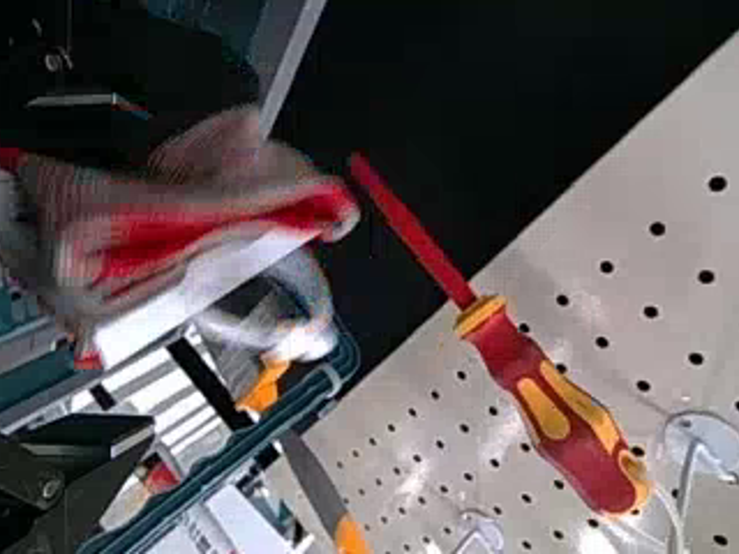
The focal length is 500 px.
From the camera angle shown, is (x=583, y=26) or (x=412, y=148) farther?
(x=412, y=148)

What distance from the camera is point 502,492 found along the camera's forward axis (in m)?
0.33

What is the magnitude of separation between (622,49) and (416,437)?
28.9 centimetres

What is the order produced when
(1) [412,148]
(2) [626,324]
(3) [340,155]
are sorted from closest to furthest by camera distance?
(2) [626,324] → (1) [412,148] → (3) [340,155]

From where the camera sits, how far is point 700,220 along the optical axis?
20.8cm

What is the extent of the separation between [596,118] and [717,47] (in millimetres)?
72

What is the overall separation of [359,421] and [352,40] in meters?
0.32

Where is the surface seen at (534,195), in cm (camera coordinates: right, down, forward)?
(12.1, -6.0, 36.4)

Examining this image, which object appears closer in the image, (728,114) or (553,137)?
(728,114)

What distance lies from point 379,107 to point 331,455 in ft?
0.99

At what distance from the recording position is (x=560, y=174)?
1.140 feet

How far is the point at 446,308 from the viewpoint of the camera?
30.5 centimetres

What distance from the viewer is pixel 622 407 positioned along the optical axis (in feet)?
0.85

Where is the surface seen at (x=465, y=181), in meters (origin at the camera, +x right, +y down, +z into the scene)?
(0.077, -0.077, 0.397)

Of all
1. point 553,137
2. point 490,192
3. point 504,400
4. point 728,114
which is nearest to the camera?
point 728,114

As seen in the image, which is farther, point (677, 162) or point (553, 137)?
point (553, 137)

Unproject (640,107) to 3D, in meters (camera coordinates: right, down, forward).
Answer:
(0.168, -0.105, 0.303)

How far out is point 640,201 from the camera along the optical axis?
0.22 m

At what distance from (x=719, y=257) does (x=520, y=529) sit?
0.22 meters

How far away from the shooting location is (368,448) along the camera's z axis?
15.71 inches

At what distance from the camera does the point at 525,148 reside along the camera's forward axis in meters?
0.36

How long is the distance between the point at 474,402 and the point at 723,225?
0.566 ft

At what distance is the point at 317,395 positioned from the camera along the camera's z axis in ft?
0.79
